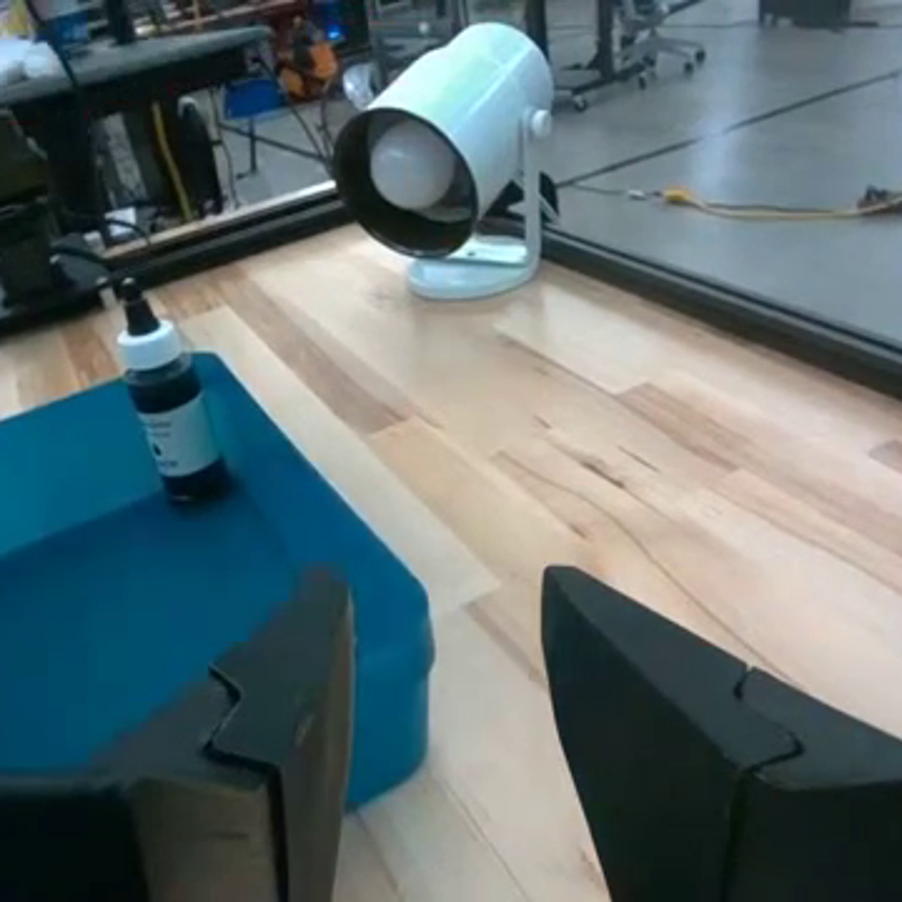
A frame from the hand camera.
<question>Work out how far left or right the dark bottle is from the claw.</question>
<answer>112 mm left, roughly.</answer>
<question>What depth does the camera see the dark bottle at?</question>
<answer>Maybe 397 mm.</answer>
